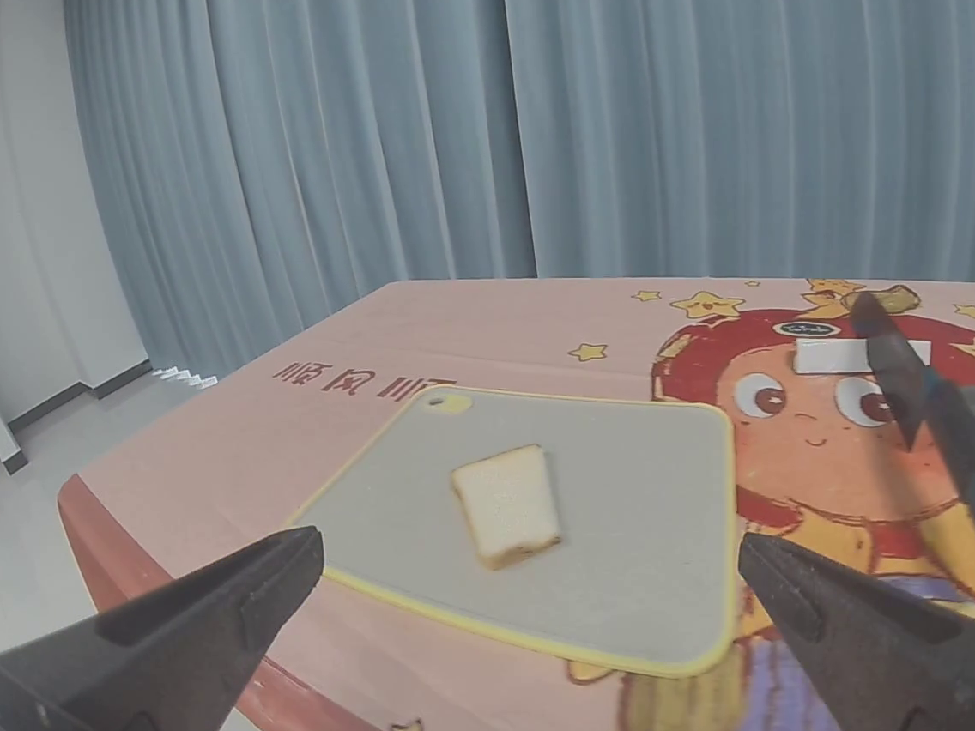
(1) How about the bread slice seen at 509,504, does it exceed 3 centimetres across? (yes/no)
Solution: yes
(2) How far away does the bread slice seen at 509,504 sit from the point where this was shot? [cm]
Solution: I'd estimate 24.2 centimetres.
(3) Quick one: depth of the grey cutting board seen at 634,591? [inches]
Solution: The grey cutting board seen at 634,591 sits about 7.3 inches away.
